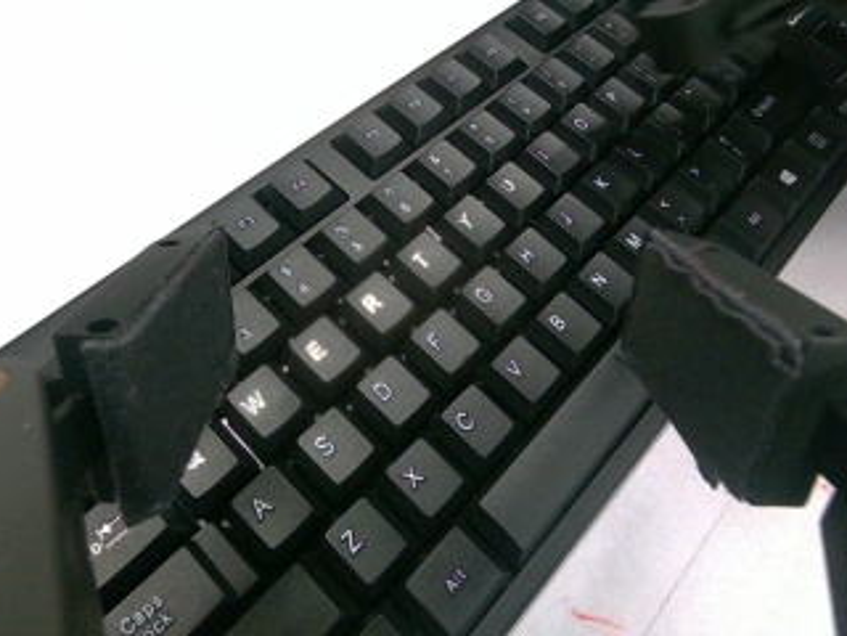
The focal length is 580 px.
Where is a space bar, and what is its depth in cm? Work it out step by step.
Position in the image: (525, 502)
Endpoints: (537, 437), (589, 478)
Apparent span = √((589 − 537)² + (478 − 437)²) = 66 px
Real span ≈ 1.5 cm
Distance = focal length × real span ÷ apparent span = 580 × 1.5 ÷ 66 = 13.2 cm
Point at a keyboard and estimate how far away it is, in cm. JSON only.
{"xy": [427, 435], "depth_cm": 13.5}
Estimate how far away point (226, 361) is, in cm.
10.6
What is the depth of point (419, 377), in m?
0.141
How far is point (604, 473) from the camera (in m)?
0.139
